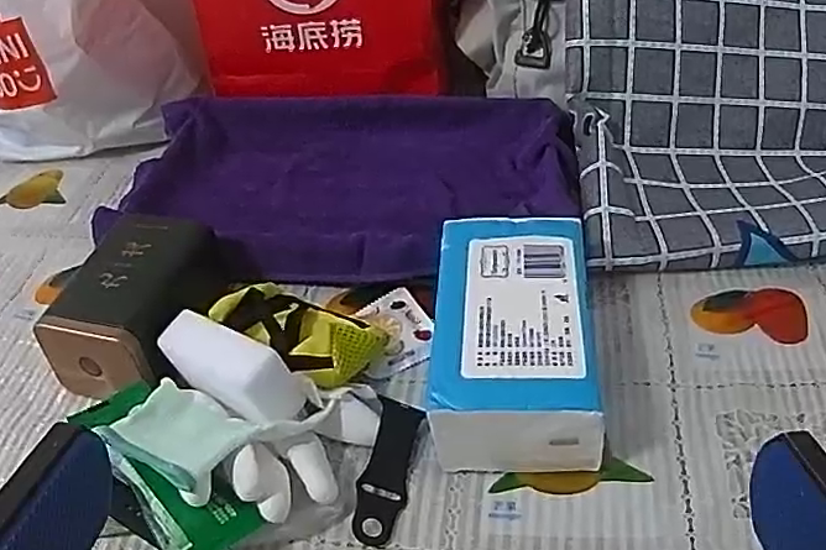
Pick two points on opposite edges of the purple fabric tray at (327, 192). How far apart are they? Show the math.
True span: about 35.6 cm
Opposite edges: (127, 192), (575, 188)
Apparent span = sqrt((575 - 127)^2 + (192 - 188)^2) = 448 px
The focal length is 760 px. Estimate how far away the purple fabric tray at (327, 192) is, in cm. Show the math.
Distance from the camera = focal length * true span / apparent span = 760 * 35.6 / 448 = 60.4 cm
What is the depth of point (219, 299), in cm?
51.4
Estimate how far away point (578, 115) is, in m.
0.596
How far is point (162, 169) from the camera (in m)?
0.622
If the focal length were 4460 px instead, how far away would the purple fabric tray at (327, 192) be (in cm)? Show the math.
Distance from the camera = focal length * true span / apparent span = 4460 * 35.6 / 448 = 354.4 cm
